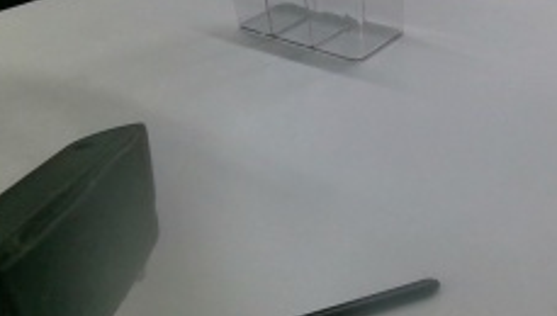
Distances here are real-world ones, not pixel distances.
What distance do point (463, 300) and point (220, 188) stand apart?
130 millimetres

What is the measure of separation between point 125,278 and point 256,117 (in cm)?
23.7

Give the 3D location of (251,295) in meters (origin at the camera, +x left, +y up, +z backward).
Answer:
(0.009, -0.053, -0.215)

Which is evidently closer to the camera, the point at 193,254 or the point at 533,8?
the point at 193,254

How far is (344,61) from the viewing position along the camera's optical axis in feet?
1.164

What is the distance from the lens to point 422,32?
1.221 ft

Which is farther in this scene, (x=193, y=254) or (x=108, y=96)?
(x=108, y=96)

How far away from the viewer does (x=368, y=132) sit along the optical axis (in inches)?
11.25

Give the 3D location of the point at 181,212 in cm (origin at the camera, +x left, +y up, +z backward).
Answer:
(4.4, -2.5, -26.2)

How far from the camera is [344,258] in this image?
0.220 metres

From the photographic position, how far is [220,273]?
0.227 metres

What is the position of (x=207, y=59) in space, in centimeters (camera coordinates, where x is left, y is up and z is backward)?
(5.0, 7.2, -39.1)

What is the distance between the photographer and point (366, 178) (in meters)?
0.256

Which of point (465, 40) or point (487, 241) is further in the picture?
point (465, 40)

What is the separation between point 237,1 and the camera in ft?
1.346

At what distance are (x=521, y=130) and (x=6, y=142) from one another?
0.298 meters

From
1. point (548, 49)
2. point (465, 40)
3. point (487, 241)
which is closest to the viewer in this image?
point (487, 241)

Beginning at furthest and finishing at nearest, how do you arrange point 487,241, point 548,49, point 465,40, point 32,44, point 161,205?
point 32,44 → point 465,40 → point 548,49 → point 161,205 → point 487,241

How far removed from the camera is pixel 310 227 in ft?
0.780

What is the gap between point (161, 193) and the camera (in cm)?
27.5

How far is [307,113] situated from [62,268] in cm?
25.0

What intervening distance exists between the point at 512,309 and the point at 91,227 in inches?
6.34

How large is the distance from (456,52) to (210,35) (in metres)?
0.194
